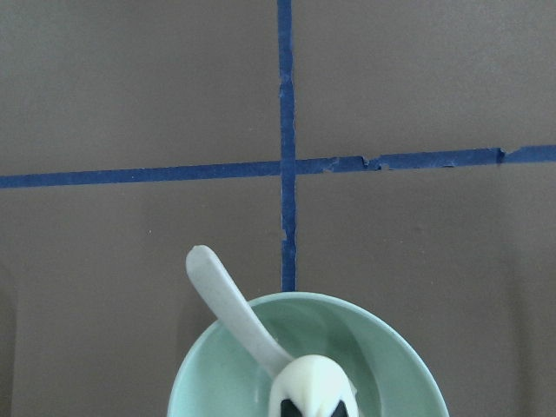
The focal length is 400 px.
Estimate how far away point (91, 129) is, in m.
0.299
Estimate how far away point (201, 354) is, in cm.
20.8
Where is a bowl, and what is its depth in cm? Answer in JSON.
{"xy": [198, 382], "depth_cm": 21.6}
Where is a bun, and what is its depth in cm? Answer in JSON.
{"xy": [312, 387], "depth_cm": 17.2}
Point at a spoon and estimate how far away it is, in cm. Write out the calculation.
Pixel: (228, 302)
Opposite edges: (221, 321), (247, 302)
Span in the image = sqrt((247 - 221)^2 + (321 - 302)^2) = 32 px
Actual span ≈ 1.7 cm
Distance = focal length * actual span / span in the image = 400 * 1.7 / 32 = 21.2 cm
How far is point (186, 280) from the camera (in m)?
0.269
